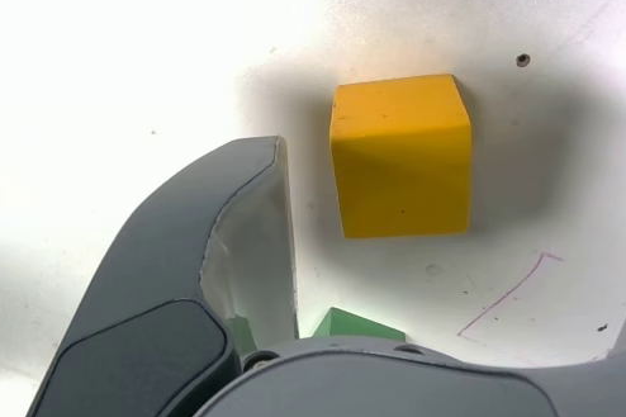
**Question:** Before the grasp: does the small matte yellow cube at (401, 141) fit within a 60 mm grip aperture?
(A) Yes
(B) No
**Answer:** (A)

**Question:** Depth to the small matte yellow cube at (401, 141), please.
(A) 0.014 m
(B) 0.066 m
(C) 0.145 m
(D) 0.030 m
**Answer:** (C)

